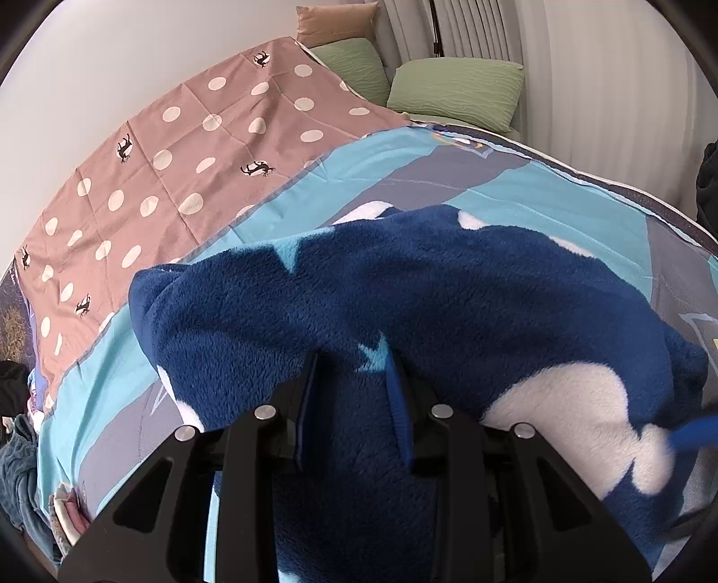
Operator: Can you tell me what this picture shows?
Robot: A two-fingered black gripper is at a dark blue fleece item with white and light blue patterns, above a bed with blue and grey bedding, a pink polka-dot cloth and some cushions.
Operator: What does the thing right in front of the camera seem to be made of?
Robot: It seems to be made of soft, fuzzy fleece fabric.
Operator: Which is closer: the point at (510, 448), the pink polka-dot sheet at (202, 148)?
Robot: point at (510, 448)
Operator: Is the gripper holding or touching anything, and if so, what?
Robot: Its fingers appear to be touching the dark blue fuzzy fabric.
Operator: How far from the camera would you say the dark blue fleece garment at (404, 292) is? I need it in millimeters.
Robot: 121
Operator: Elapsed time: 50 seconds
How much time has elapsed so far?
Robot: 50 seconds have elapsed.
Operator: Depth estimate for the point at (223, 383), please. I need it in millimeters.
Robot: 106
